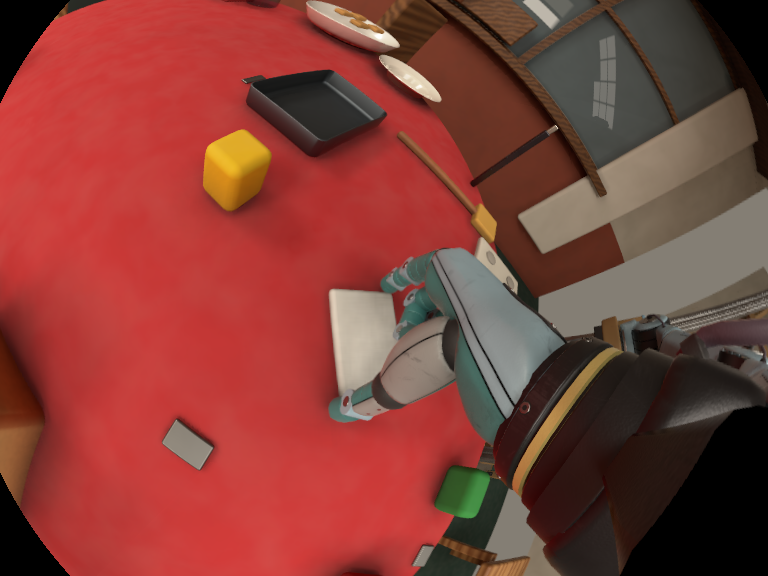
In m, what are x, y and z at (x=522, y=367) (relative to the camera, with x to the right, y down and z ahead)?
(0.041, 0.023, 0.065)

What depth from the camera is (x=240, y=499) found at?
0.350 ft

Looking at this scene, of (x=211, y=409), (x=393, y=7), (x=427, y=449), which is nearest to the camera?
(x=211, y=409)

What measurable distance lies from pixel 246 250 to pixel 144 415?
13.7 cm

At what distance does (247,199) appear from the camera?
0.564ft

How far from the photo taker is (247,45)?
9.31 inches

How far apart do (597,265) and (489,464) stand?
1973 mm

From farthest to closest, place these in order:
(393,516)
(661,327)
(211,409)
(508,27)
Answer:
(508,27), (661,327), (393,516), (211,409)

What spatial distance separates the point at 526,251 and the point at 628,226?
1.02 meters

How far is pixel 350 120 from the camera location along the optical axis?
29.4 cm

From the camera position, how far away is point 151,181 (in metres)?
0.13

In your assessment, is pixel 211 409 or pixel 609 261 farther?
pixel 609 261

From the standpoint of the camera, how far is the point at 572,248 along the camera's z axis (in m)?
1.83

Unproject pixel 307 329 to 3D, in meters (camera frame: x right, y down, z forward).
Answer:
(-0.056, 0.030, 0.179)

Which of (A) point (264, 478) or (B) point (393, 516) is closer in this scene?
(A) point (264, 478)

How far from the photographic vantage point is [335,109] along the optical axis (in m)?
0.28

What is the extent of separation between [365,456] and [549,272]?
2532mm

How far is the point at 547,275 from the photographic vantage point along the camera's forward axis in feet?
7.03

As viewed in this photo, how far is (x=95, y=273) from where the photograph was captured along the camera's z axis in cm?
9.3

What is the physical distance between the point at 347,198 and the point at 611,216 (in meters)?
2.16

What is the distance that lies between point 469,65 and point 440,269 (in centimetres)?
195.5

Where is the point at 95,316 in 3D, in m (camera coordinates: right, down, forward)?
(-0.185, 0.018, 0.088)

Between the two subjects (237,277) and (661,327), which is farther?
(661,327)
